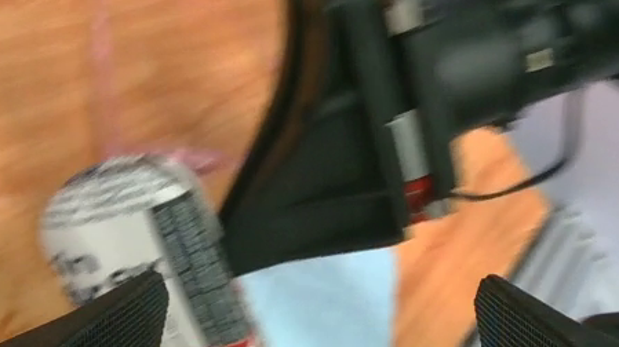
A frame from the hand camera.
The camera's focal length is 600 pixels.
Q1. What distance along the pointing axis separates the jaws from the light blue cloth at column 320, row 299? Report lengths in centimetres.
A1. 13.1

